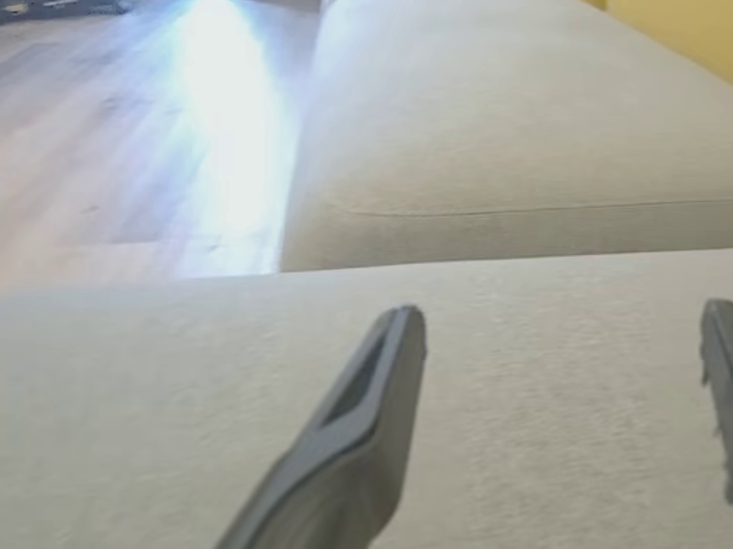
Find the depth of pixel (317, 166). Approx. 655 millimeters
depth from camera for pixel (63, 72) Approx. 2289 millimeters
From the camera, how far is pixel (343, 320)? Approx. 365 millimeters
Along the viewing direction, how far away is pixel (260, 242)? Approx. 1297 millimeters
In this picture, how far from the camera is pixel (489, 238)? Approx. 561 millimeters
In the actual world, pixel (343, 320) is how far from pixel (489, 238)? Approx. 230 millimeters
